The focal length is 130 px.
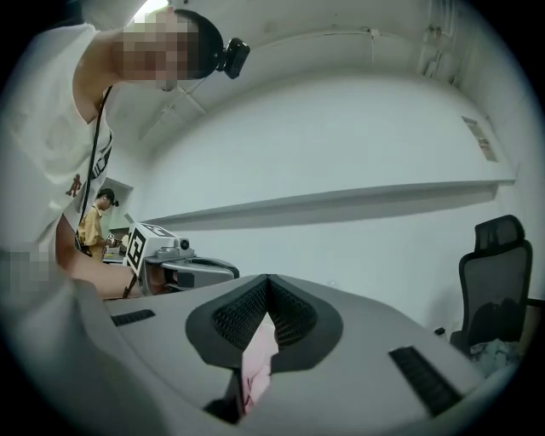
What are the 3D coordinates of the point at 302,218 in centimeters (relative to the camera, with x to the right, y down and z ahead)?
(22.7, 3.2, 86.1)

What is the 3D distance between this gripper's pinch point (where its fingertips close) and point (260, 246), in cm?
84.5

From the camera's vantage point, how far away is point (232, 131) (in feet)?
3.77

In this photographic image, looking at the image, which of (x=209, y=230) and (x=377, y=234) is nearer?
(x=377, y=234)

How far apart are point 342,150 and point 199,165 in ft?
4.29

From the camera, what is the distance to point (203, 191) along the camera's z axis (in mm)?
1089

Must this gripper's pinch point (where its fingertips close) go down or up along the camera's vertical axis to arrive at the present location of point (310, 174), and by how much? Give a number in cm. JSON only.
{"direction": "up", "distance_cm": 29.6}

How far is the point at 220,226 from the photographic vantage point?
110.8 centimetres

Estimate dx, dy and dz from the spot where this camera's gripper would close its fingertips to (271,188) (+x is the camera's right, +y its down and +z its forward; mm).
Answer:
(18, -217, 718)

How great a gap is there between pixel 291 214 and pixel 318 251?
0.31m

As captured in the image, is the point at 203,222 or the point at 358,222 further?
the point at 203,222

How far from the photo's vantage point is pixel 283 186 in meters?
0.80

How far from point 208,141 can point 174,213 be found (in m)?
0.88

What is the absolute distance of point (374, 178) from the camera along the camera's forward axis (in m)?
0.59

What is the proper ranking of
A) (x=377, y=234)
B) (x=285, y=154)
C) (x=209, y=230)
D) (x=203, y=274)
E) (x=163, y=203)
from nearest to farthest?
(x=203, y=274) < (x=377, y=234) < (x=285, y=154) < (x=209, y=230) < (x=163, y=203)

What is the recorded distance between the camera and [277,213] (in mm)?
938

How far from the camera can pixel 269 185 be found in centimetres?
83.6

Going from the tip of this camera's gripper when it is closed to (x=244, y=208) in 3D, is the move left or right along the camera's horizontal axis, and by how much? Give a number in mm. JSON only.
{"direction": "left", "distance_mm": 184}

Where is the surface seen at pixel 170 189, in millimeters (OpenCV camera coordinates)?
(-1224, -302, 1354)

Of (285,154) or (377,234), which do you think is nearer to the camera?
(377,234)

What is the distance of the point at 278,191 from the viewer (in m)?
0.80

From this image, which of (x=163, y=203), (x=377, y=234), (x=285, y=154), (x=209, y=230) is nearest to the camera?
(x=377, y=234)

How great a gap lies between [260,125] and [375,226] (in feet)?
3.94

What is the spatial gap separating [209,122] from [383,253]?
2236 millimetres

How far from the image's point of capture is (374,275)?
0.61 m

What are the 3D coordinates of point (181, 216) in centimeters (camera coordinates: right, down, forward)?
(-98.0, 3.3, 127.9)

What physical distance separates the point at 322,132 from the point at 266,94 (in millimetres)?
924
